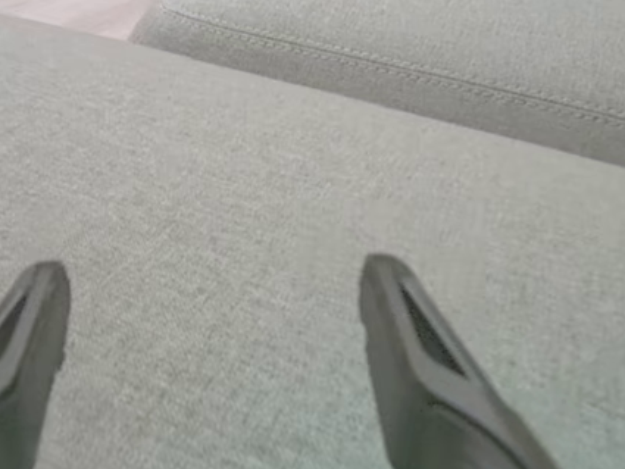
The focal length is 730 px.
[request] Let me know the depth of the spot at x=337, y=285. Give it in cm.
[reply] roughly 17.5 centimeters
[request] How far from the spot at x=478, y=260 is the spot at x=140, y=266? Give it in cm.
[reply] roughly 8.8 centimeters
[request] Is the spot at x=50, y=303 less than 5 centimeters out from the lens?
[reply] nope
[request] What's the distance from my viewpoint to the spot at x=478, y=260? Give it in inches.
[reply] roughly 7.7 inches
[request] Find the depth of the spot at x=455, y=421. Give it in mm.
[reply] roughly 80 millimeters
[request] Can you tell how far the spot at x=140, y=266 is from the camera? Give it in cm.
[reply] roughly 16.9 centimeters
